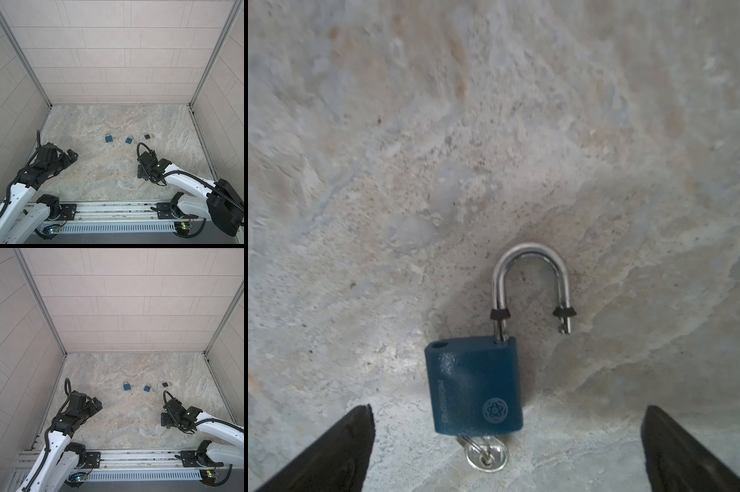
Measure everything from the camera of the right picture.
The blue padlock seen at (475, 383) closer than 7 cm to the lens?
nope
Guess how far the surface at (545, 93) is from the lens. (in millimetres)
109 mm
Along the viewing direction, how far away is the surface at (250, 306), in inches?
5.1 in
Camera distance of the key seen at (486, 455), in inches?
4.8 in
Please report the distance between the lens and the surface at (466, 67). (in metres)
0.111 m
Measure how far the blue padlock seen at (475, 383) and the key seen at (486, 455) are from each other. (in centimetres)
4.2 cm
